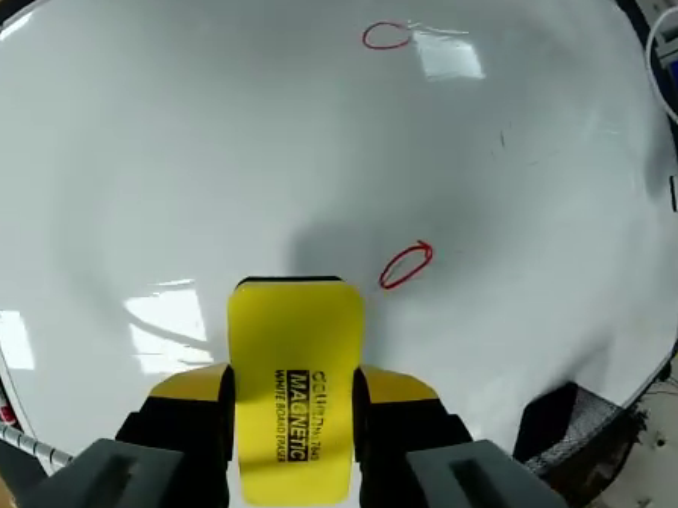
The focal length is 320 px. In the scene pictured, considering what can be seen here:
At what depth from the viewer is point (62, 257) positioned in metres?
0.158

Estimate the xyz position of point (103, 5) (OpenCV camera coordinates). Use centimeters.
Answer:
(-18.5, -20.4, 14.6)

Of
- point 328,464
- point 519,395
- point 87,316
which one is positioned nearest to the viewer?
point 328,464

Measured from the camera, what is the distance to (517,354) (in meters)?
0.214

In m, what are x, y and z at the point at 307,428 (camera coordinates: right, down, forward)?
(-0.009, 0.062, 0.101)

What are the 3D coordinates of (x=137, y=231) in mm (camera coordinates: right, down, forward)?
(-122, -12, 167)

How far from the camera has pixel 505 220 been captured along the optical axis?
0.204 meters

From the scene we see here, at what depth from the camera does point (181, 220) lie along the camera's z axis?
17.1 cm

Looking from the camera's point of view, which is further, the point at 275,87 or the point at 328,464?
the point at 275,87

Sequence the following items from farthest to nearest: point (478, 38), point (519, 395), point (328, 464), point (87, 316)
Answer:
point (519, 395)
point (478, 38)
point (87, 316)
point (328, 464)

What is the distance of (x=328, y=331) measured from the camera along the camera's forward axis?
10.3 centimetres

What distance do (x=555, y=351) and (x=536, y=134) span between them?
17.9cm

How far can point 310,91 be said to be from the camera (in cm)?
17.8

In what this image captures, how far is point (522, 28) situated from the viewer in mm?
201

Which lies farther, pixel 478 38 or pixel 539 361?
pixel 539 361

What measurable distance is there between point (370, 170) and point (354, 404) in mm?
133

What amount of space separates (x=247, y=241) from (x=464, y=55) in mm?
206

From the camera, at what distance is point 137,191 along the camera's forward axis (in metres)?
0.165

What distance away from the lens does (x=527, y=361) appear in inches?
8.53

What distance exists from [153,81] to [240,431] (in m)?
0.208

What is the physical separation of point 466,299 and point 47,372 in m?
0.317

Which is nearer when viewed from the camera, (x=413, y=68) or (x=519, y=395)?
(x=413, y=68)
